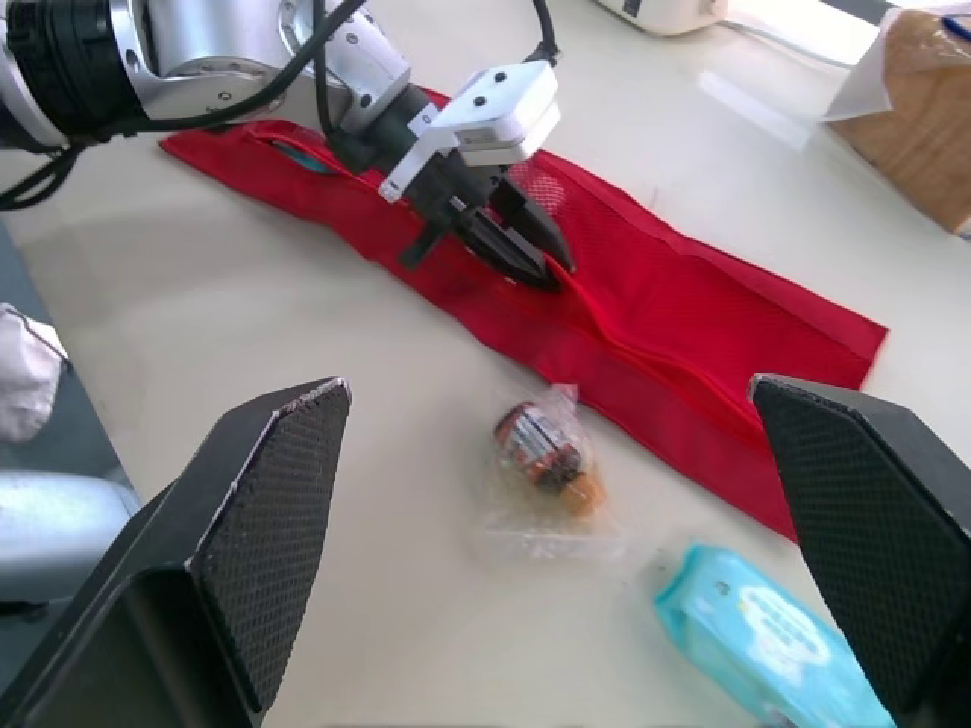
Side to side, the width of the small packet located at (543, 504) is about 6.3cm.
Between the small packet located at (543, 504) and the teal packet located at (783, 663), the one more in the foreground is the teal packet.
